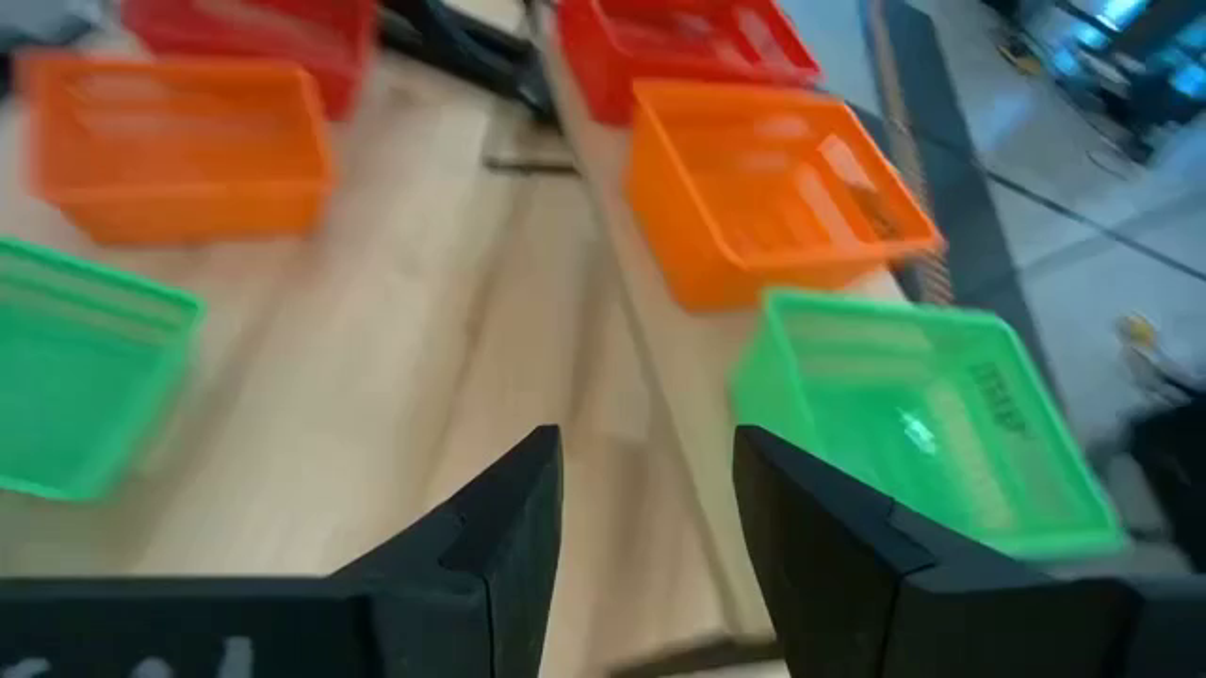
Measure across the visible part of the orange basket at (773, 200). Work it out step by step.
Actual size ≈ 15.5 cm
Opposite edges: (630, 195), (911, 195)
Apparent size = 911 - 630 = 281 px
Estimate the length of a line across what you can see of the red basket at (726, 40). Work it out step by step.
Actual size ≈ 15.9 cm
Opposite edges: (568, 62), (814, 62)
Apparent size = 814 - 568 = 246 px
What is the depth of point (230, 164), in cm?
43.1
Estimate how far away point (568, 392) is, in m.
0.436
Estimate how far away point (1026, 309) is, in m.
2.382
